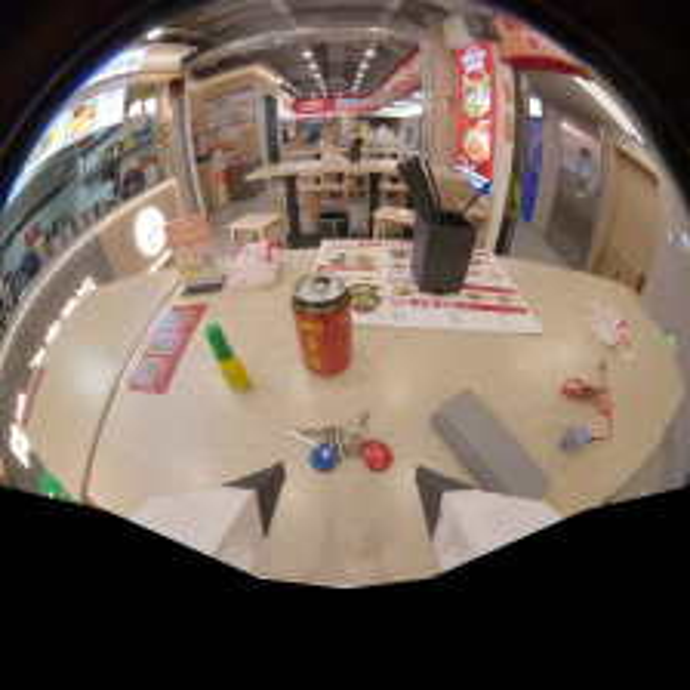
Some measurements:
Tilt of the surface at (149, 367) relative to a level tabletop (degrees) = 0°
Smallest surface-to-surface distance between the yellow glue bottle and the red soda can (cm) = 6.6 cm
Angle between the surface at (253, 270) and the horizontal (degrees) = 77°
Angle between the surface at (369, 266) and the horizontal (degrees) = 0°
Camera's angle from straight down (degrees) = 43°
